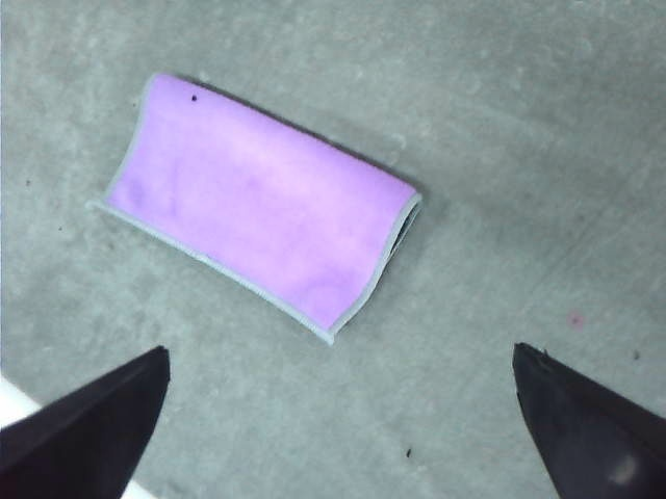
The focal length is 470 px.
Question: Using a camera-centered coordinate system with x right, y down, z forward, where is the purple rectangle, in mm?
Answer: [-59, -29, 348]

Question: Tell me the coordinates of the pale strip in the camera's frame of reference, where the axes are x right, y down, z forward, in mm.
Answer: [-274, 135, 390]

